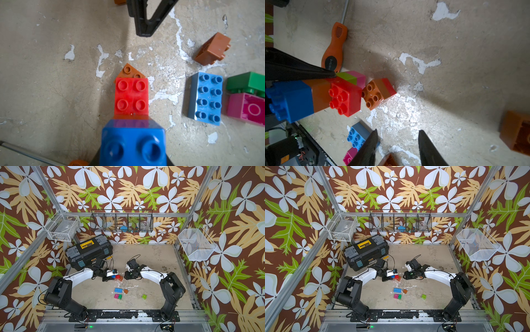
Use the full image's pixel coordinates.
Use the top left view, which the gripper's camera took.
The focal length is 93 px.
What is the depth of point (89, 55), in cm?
17.8
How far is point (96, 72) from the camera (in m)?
0.170
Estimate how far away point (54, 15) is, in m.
0.205
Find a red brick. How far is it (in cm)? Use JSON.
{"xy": [131, 97], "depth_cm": 8.5}
